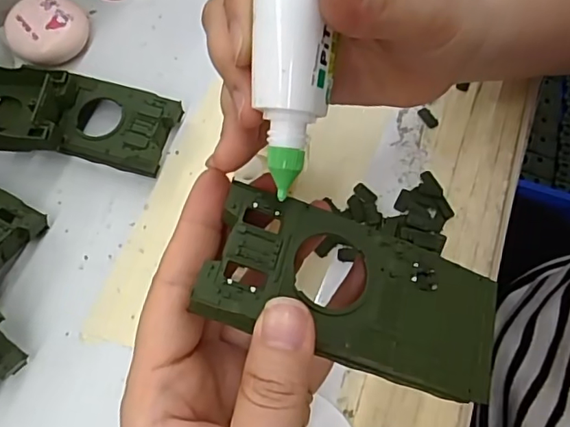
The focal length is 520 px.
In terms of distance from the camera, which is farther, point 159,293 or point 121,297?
point 121,297

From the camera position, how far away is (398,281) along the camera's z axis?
0.180 m

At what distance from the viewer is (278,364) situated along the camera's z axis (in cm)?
15.2

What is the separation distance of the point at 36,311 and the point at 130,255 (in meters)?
0.056

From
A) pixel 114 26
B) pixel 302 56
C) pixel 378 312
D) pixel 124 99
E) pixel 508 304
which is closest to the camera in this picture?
pixel 302 56

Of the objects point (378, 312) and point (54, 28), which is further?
point (54, 28)

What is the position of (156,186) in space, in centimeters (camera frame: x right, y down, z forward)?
(-7.4, -1.6, 30.2)

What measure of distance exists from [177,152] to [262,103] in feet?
0.532

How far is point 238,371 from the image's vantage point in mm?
188

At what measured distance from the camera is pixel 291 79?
0.153 meters

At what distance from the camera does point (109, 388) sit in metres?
0.263

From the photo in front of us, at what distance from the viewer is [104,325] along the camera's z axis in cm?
27.4

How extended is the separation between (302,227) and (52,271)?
171 mm

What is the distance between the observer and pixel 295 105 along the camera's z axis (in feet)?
0.510

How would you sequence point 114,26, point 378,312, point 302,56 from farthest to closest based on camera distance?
point 114,26
point 378,312
point 302,56

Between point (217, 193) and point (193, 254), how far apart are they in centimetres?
2.3

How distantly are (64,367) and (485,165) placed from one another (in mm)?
261

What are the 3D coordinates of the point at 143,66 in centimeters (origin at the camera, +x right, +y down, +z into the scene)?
(-9.1, -9.5, 33.5)

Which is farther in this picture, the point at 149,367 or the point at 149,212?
the point at 149,212

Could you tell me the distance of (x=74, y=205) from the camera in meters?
0.296

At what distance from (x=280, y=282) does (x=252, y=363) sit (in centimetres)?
2.7

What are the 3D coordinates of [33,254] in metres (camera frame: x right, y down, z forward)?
(-0.138, 0.023, 0.285)

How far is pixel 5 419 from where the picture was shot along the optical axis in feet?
0.840
